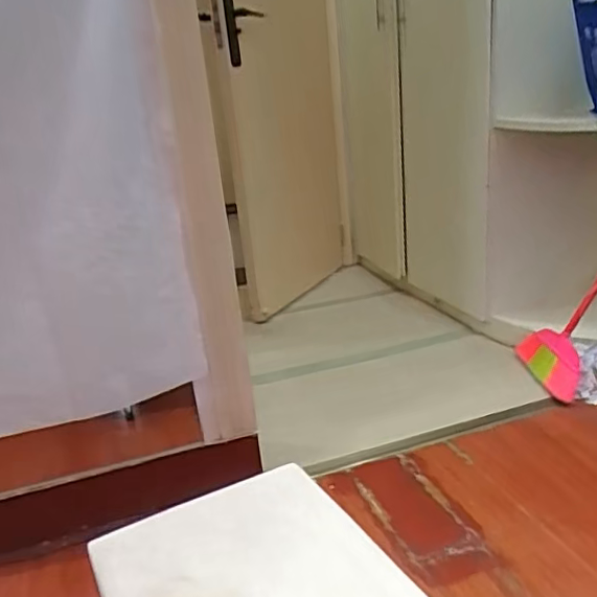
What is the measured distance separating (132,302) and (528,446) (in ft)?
3.286

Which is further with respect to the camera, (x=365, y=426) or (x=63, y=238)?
(x=365, y=426)

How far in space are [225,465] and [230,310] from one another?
1.118 feet

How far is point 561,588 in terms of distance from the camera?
3.404 ft

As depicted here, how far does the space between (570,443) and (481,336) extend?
72.2 centimetres

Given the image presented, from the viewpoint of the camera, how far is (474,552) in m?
1.128

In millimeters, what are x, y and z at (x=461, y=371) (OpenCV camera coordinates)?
(522, 235, 1934)

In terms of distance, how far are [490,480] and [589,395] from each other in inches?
16.06

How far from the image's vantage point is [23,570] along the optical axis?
1210mm

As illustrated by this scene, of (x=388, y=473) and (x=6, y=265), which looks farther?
(x=388, y=473)

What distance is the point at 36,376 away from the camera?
3.863 ft

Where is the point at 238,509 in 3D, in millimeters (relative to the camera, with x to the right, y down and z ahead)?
(-82, 293, 846)

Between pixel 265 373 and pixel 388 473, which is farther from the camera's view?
pixel 265 373

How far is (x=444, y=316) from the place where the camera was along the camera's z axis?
2.416m

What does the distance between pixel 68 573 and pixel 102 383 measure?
37.4cm

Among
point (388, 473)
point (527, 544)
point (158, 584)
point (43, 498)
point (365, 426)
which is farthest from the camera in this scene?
point (365, 426)

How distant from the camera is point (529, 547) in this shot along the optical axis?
3.653 feet

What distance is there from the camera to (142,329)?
1.205m

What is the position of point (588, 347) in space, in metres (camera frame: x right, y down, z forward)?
(0.854, 0.144, 1.758)

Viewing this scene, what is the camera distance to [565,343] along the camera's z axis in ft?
5.872

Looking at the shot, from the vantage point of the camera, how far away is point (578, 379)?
5.416 ft

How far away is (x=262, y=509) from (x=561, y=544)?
62.4cm

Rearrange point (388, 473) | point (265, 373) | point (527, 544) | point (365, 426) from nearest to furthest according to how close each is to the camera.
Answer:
point (527, 544), point (388, 473), point (365, 426), point (265, 373)
